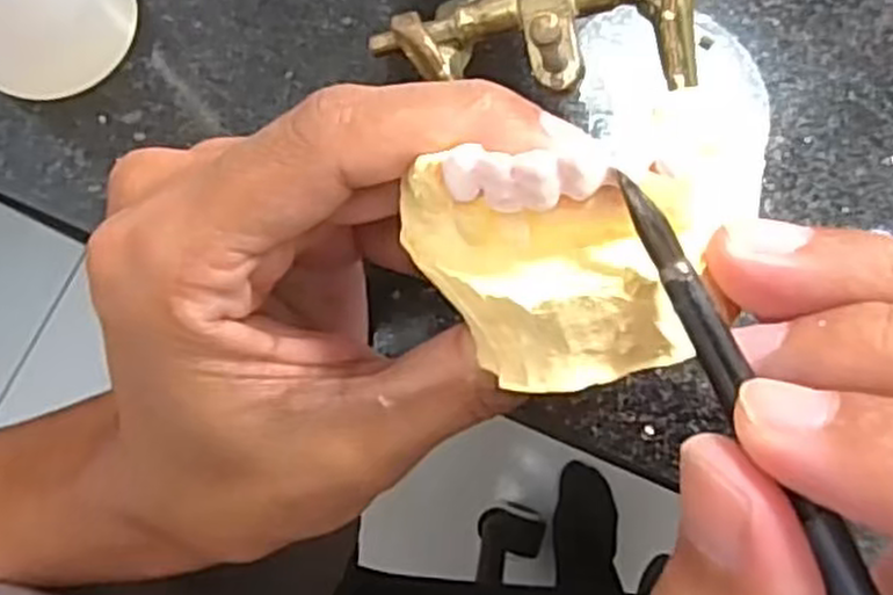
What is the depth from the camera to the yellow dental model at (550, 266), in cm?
12.5
